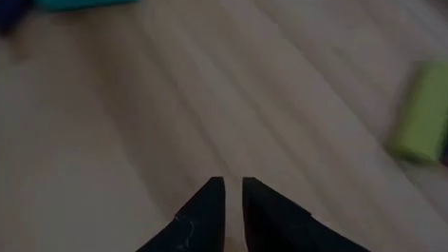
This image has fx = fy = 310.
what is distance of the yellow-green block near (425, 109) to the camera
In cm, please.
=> Roughly 20.2 centimeters from the viewpoint.
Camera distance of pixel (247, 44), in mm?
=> 234 millimeters.
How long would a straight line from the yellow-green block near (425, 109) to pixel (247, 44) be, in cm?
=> It's about 12.5 centimeters.
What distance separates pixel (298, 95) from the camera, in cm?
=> It's about 22.0 centimeters away.
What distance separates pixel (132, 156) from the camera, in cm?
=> Maybe 19.9 centimeters.
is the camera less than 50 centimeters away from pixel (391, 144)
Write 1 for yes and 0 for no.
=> 1
